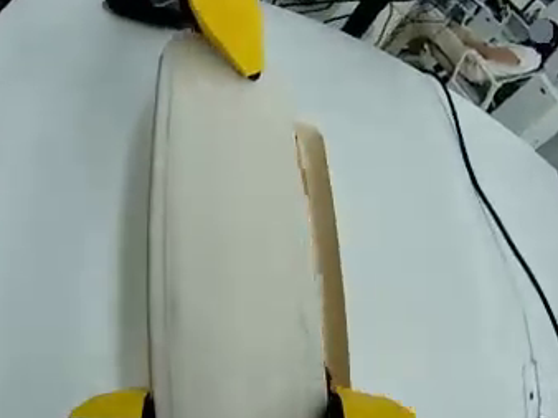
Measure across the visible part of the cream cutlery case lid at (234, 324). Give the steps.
Actual size ≈ 5.5 cm
Endpoints: (151, 326), (321, 323)
Size in the image = √((321 − 151)² + (326 − 323)²) = 170 px
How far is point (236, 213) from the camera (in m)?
0.117
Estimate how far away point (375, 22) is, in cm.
153.2
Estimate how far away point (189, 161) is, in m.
0.118
